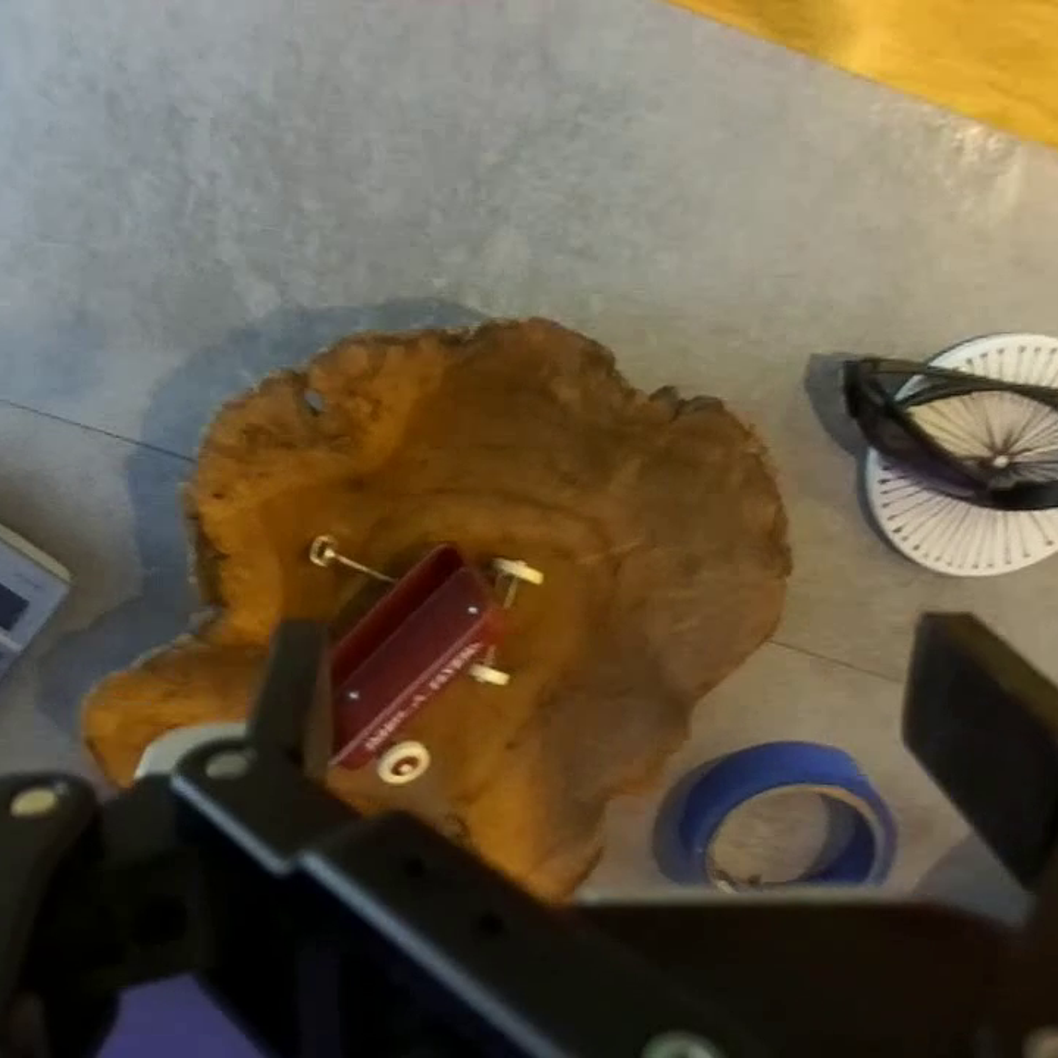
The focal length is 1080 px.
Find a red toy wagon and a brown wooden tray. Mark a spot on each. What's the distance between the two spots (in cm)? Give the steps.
Red toy wagon: at (410, 663), depth ≈ 43.3 cm
Brown wooden tray: at (645, 513), depth ≈ 43.7 cm
Difference in the image plane ≈ 11.3 cm
Depth difference = 43.7 - 43.3 = 0.4 cm
Distance = sqrt(difference in the image plane^2 + depth difference^2) = sqrt(11.3^2 + 0.4^2) = 11.3 cm
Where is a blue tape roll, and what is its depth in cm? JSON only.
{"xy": [785, 763], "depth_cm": 50.1}
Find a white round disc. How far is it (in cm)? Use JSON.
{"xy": [982, 542], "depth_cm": 46.2}
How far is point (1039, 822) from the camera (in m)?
0.13
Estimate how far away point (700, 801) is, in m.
0.51
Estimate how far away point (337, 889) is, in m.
0.09
